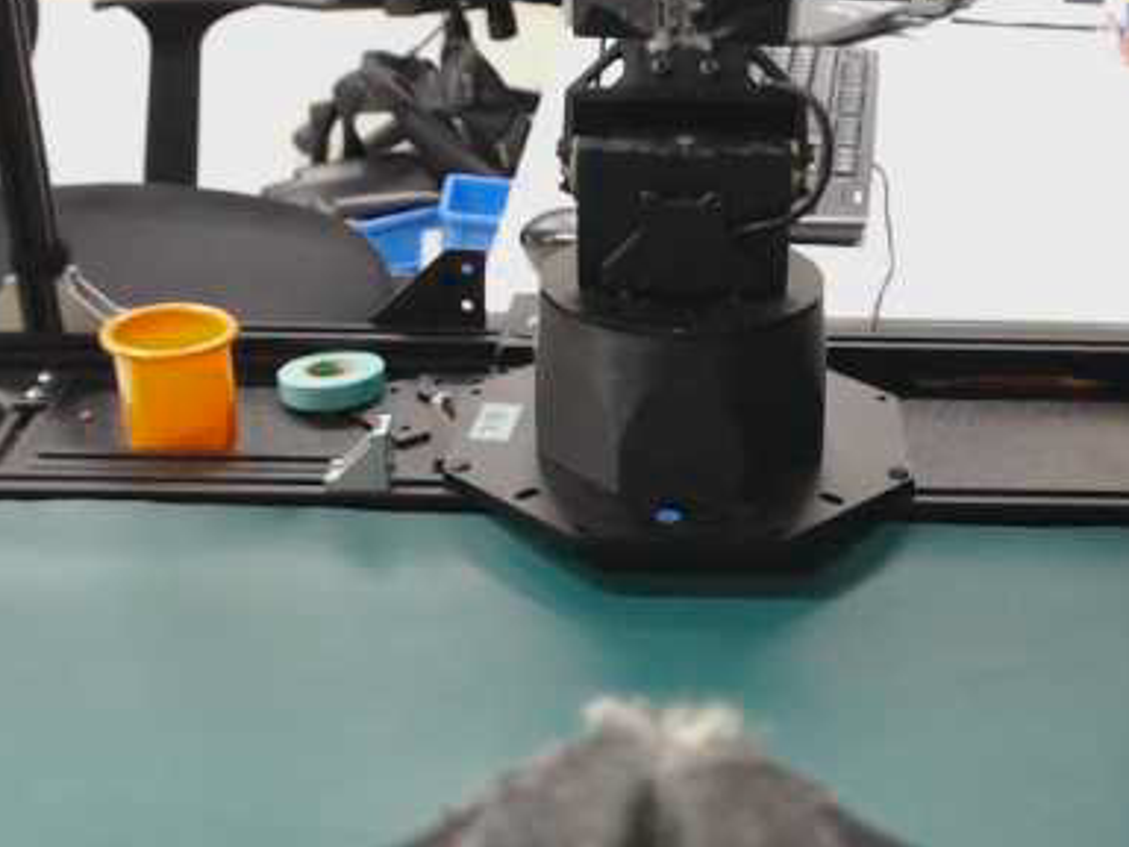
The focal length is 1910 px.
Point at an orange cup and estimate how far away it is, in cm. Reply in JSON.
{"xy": [171, 377], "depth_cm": 87.0}
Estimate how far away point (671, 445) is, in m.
0.789
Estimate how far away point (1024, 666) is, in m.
0.743
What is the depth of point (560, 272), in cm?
80.2
